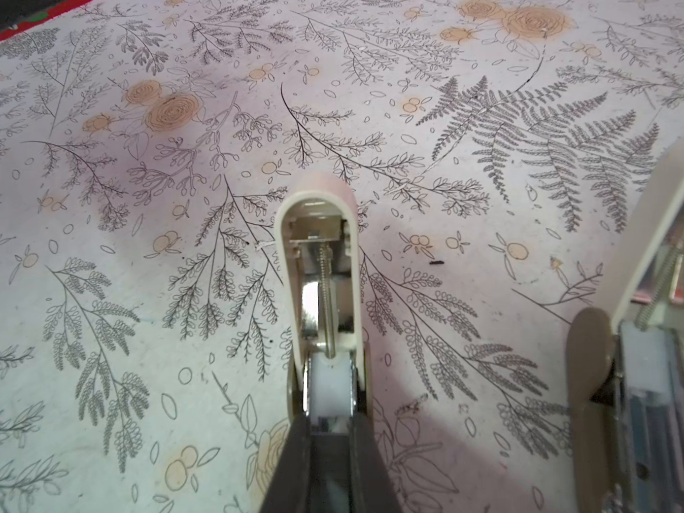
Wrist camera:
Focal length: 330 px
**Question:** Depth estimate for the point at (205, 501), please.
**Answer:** 0.114 meters.

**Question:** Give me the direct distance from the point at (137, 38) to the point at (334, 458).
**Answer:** 0.354 meters.

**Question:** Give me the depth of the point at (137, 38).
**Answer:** 0.284 meters.

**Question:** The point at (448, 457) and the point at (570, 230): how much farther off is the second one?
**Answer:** 0.038 meters.

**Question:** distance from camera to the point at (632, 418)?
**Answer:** 0.100 meters.

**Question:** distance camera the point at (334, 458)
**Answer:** 0.086 meters.

